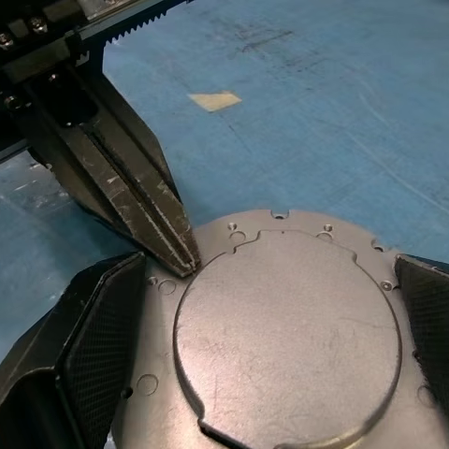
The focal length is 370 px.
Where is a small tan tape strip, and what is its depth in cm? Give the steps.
Location: (215, 99)
Endpoints: (194, 103), (241, 99)
Size in the image = sqrt((241 - 194)^2 + (103 - 99)^2) = 47 px
Physical size: about 3.0 cm
Depth = focal length * physical size / size in the image = 370 * 3.0 / 47 = 23.6 cm
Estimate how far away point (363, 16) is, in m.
0.33
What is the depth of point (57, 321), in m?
0.07
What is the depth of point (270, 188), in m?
0.18
